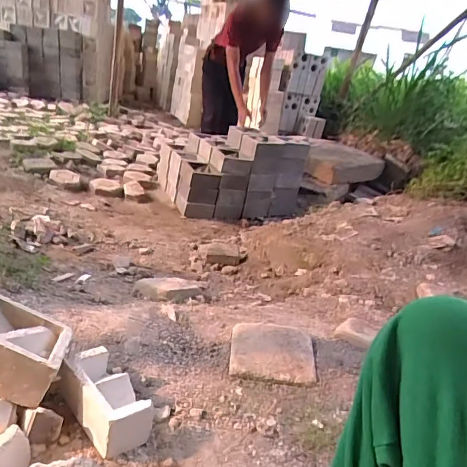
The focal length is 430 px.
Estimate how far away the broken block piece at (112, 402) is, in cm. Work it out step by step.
Edges: (69, 354), (132, 450)
True span ≈ 23.5 cm
Span in pixels = √((132 - 69)² + (450 - 354)²) = 115 px
Distance from the camera = focal length × true span / span in pixels = 430 × 23.5 / 115 = 87.9 cm
